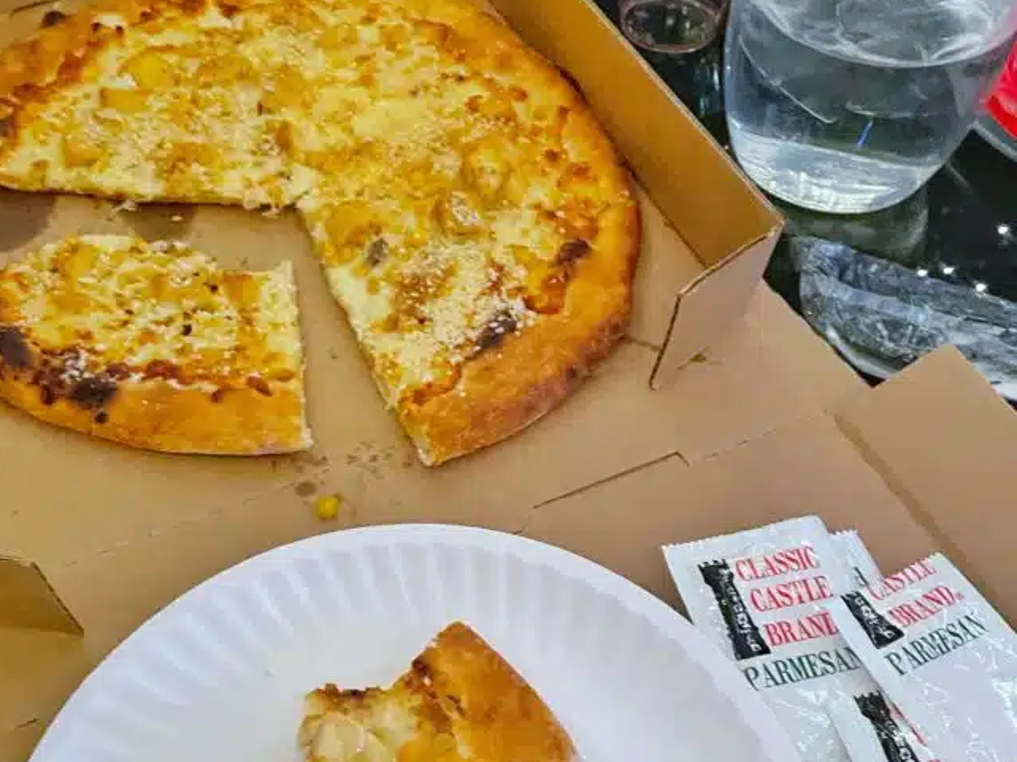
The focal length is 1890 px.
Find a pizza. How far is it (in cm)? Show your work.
Pixel: (357, 157)
Opposite edges: (16, 45), (630, 288)
Span in pixels = sqrt((630 - 16)^2 + (288 - 45)^2) = 660 px
True span: about 24.5 cm
Depth = focal length * true span / span in pixels = 1890 * 24.5 / 660 = 70.2 cm
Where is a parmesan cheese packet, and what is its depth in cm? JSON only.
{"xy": [784, 635], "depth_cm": 54.7}
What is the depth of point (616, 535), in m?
0.59
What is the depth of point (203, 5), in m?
0.75
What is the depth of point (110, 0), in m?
0.74
